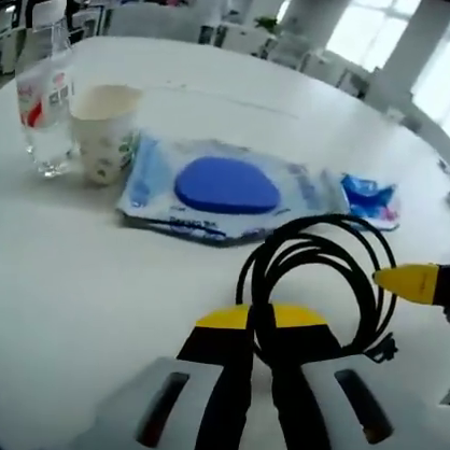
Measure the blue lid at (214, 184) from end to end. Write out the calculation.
Actual span ≈ 11.0 cm
Edge pixels: (176, 181), (278, 190)
Span in the image = √((278 − 176)² + (190 − 181)²) = 102 px
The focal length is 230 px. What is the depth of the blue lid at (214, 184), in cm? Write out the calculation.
Distance from the camera = focal length × actual span / span in the image = 230 × 11.0 / 102 = 24.8 cm
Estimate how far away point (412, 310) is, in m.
0.220
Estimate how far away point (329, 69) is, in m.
2.756
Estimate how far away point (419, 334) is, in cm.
19.8
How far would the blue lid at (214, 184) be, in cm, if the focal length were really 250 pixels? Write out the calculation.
Distance from the camera = focal length × actual span / span in the image = 250 × 11.0 / 102 = 27.0 cm
